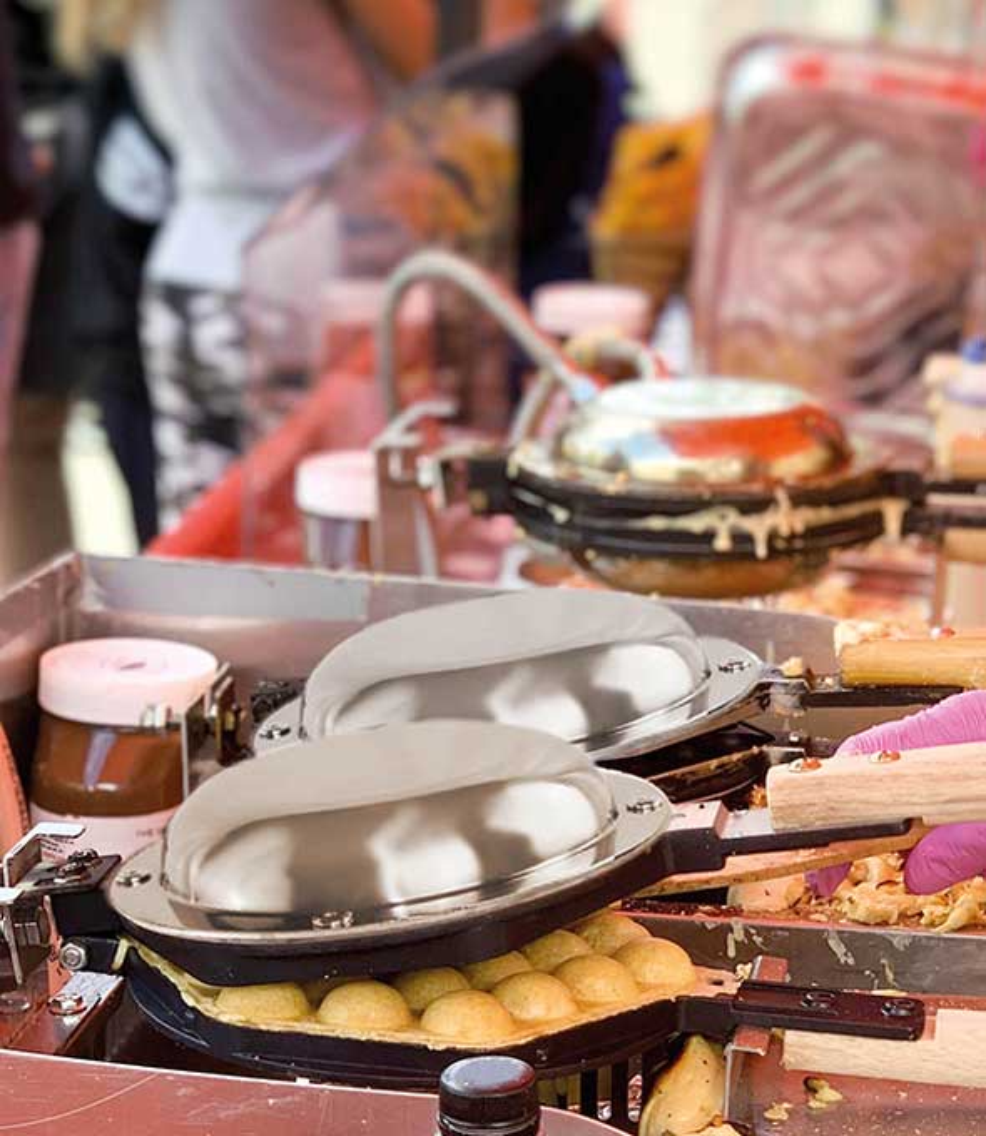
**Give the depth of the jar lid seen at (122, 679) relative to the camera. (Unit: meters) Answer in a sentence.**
The camera depth at the jar lid seen at (122, 679) is 1.32 m.

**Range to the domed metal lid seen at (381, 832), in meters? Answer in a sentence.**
In this image, the depth of the domed metal lid seen at (381, 832) is roughly 1.06 m.

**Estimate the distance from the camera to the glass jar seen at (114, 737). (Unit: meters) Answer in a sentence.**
The range from the camera to the glass jar seen at (114, 737) is 1.32 m.

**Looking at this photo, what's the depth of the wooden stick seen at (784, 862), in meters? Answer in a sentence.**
From the lens, the wooden stick seen at (784, 862) is about 1.12 m away.

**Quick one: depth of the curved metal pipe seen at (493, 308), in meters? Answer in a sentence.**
From the lens, the curved metal pipe seen at (493, 308) is about 1.68 m away.

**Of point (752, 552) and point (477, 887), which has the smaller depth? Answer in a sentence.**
Comparing point (752, 552) with point (477, 887), the nearer to the camera is point (477, 887).

